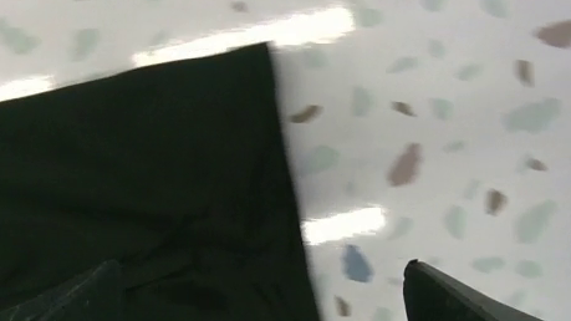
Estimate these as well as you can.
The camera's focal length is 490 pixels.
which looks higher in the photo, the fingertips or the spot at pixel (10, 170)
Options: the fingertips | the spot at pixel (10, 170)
the spot at pixel (10, 170)
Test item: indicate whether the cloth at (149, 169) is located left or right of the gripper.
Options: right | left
left
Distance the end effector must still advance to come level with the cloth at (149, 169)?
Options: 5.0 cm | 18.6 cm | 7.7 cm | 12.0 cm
7.7 cm
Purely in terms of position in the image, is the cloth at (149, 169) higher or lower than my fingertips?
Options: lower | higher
higher
